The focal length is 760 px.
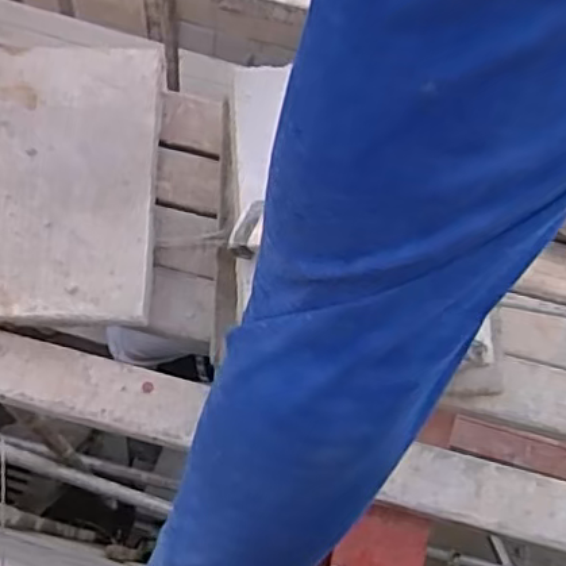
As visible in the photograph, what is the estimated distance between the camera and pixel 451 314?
25.9 centimetres

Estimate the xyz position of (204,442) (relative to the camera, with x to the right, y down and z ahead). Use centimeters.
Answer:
(-3.6, 7.3, 33.9)

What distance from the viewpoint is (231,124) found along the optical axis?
877 millimetres

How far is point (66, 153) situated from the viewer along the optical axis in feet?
2.952

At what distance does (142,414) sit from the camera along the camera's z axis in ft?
2.790

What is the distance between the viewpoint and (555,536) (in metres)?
0.827

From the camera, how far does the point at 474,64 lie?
0.659 feet

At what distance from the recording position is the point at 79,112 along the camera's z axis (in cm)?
92.2

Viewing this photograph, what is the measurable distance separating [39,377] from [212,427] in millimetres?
577

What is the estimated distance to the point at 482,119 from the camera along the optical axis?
0.211 m

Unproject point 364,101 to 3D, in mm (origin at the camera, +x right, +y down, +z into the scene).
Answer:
(22, -50, 220)

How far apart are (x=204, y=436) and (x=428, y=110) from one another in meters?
0.187

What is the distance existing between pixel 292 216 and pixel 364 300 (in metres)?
0.037

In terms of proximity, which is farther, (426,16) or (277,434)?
(277,434)

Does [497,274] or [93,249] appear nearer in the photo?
[497,274]

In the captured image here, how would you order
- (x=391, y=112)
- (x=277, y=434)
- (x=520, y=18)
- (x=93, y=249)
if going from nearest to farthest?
(x=520, y=18)
(x=391, y=112)
(x=277, y=434)
(x=93, y=249)

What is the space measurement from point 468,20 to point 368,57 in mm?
29

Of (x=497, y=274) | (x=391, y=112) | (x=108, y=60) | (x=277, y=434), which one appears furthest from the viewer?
(x=108, y=60)

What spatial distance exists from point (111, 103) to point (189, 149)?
0.110 meters

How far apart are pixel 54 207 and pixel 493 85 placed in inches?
29.07

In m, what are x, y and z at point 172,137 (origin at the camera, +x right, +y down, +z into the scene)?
(-0.142, -0.183, 0.973)

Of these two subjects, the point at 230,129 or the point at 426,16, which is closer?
the point at 426,16

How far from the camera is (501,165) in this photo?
220mm
